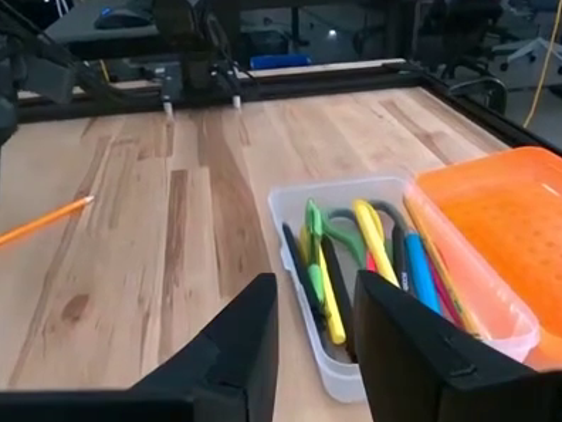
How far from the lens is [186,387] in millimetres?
56

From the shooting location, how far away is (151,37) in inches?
38.67

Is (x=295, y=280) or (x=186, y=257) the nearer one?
(x=295, y=280)

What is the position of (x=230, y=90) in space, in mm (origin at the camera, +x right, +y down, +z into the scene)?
(-80, -192, 727)

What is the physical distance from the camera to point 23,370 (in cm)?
29.5

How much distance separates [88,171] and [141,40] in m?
0.550

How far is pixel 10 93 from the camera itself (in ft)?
1.191

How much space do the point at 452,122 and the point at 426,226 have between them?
0.305 metres

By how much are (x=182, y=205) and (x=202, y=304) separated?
0.152m

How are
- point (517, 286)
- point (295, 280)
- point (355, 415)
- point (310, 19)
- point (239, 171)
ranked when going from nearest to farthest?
point (355, 415) < point (295, 280) < point (517, 286) < point (239, 171) < point (310, 19)

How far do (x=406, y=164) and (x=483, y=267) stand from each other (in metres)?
0.237

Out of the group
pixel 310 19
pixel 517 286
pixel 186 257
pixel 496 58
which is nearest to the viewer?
pixel 517 286

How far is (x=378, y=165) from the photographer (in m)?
0.532

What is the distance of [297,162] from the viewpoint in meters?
0.543

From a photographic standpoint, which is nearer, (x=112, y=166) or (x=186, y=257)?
(x=186, y=257)

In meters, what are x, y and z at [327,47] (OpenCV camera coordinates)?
(0.381, -1.356, 3.815)

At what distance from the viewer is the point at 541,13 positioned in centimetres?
347.3

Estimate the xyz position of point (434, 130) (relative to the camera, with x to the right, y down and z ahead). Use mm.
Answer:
(205, -108, 618)

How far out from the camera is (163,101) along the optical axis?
0.710 metres

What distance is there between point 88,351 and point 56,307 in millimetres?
61

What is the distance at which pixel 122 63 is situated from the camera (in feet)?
3.347

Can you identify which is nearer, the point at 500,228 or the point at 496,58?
the point at 500,228

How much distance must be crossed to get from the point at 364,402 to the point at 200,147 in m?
0.408
